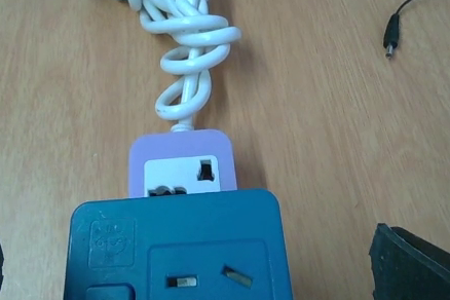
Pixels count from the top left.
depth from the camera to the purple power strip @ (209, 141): Roughly 7.5 in from the viewpoint.
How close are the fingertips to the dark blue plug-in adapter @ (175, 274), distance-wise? Approximately 0.5 in.
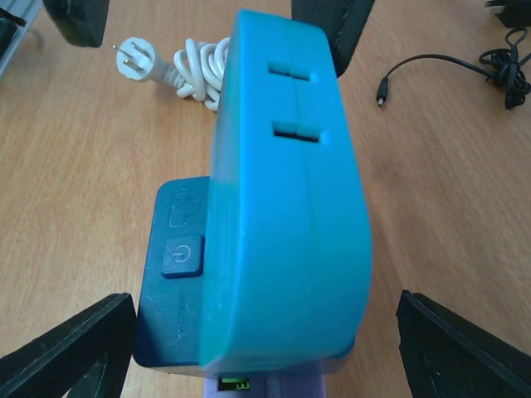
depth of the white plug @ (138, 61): Roughly 10.3 in from the viewpoint.
